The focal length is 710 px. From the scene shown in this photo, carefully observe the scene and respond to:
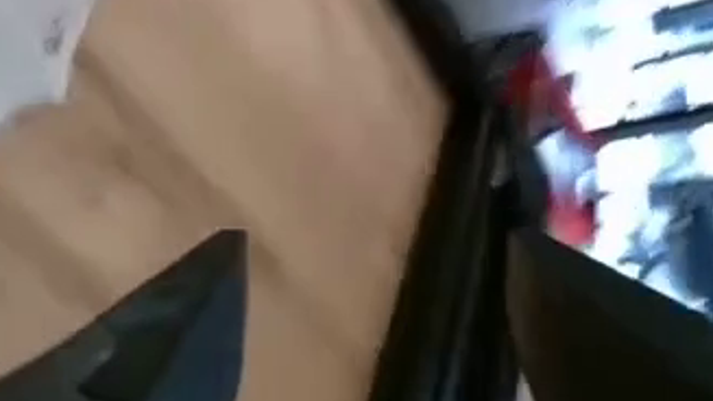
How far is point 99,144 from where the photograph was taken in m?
0.178

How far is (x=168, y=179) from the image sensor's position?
19.6 centimetres

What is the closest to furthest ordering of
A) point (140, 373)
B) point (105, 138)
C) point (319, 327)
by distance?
point (140, 373)
point (105, 138)
point (319, 327)

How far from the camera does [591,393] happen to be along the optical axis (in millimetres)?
86

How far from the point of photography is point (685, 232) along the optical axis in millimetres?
3071

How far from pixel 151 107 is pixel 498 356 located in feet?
0.642

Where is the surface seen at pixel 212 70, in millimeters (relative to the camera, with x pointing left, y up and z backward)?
(45, 40, -217)

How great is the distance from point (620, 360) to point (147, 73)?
0.504 ft

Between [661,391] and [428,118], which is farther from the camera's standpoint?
[428,118]

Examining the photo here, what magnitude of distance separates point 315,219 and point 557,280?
16.4 cm

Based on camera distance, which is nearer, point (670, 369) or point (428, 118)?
point (670, 369)

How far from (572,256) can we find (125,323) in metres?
0.057

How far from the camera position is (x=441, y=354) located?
0.278 metres

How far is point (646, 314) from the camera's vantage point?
79mm

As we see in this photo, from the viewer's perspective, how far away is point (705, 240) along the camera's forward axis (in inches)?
118.94

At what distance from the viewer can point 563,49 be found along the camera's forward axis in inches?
123.50

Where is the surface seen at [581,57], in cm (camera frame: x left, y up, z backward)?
(-104.2, 66.9, -333.2)

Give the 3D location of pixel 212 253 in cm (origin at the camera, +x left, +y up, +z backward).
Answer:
(1.9, -0.7, -9.4)

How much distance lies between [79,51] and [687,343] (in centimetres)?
15.6

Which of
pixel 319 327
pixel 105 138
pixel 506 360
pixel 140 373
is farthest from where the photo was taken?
pixel 506 360

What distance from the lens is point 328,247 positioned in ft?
0.838

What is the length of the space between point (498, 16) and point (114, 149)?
2.533 meters

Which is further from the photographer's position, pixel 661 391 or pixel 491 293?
pixel 491 293
